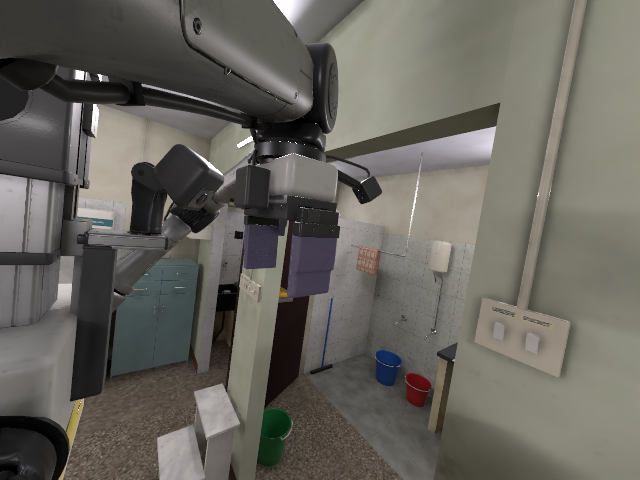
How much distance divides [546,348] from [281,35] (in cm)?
59.8

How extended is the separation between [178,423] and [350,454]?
141.9 centimetres

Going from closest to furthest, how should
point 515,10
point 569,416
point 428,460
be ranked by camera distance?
1. point 569,416
2. point 515,10
3. point 428,460

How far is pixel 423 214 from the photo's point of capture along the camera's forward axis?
2.884m

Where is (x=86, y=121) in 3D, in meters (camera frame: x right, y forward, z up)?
(-0.327, 0.323, 0.166)

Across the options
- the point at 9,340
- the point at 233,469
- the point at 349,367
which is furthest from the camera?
the point at 349,367

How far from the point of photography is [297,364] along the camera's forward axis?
258.4 centimetres

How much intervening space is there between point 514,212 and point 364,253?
2.278 metres

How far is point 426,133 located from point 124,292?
932 mm

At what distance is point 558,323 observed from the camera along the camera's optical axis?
0.403 m

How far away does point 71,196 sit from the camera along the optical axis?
32.8cm

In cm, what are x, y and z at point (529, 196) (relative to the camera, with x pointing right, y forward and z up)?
(41.7, 45.9, 8.7)

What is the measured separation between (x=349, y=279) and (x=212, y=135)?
7.890 feet

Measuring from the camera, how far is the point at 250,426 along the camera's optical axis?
144.3cm

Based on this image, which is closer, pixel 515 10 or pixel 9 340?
pixel 9 340

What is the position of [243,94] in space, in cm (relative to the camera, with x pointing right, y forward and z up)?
(-4.0, 11.9, 7.5)

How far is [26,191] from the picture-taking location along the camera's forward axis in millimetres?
275

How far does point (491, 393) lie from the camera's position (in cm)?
48.2

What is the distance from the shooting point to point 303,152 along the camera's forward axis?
0.652 feet

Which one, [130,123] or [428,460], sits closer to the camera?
[428,460]

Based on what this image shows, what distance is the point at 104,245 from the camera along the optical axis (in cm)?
34.9

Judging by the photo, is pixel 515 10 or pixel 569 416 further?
pixel 515 10

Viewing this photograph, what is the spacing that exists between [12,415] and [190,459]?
1708 millimetres
